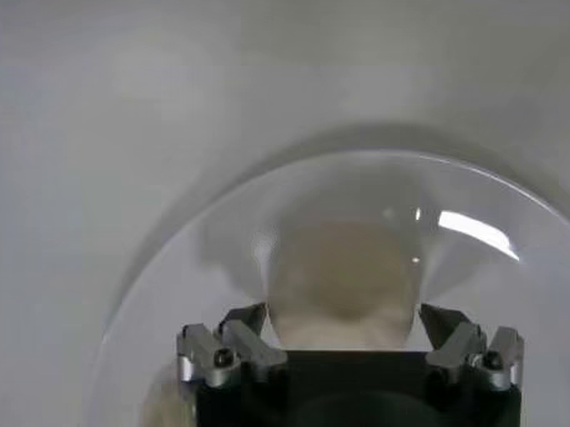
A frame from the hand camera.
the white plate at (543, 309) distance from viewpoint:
0.222 m
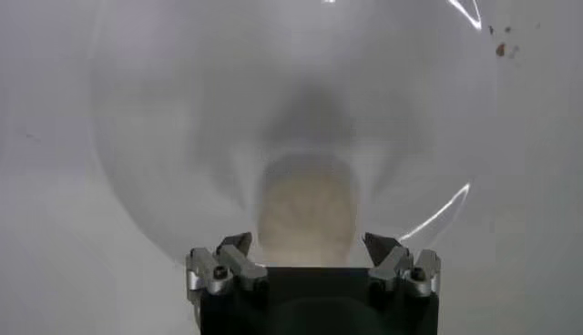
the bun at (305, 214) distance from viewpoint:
0.268 m
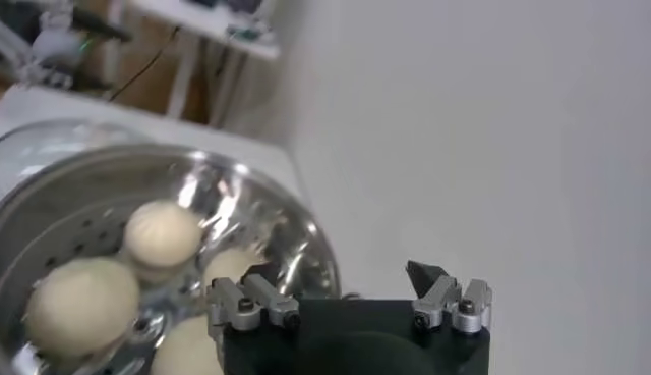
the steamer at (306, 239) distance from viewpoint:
0.403 m
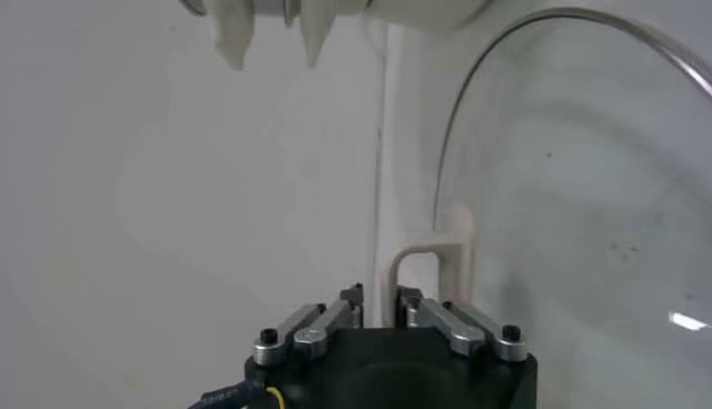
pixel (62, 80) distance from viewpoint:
0.518 m
